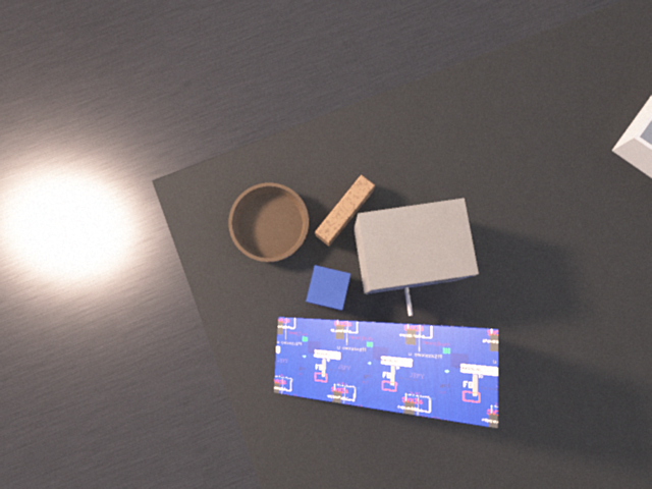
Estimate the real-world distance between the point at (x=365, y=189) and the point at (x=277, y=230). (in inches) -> 4
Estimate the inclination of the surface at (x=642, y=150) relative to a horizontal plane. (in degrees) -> 89
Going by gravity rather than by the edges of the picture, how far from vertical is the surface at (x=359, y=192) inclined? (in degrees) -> 89
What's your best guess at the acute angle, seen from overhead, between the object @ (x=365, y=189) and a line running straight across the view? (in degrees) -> 52
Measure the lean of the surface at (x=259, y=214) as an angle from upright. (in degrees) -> 90
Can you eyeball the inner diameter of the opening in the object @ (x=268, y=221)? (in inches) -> 3
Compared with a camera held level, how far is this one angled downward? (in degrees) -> 82
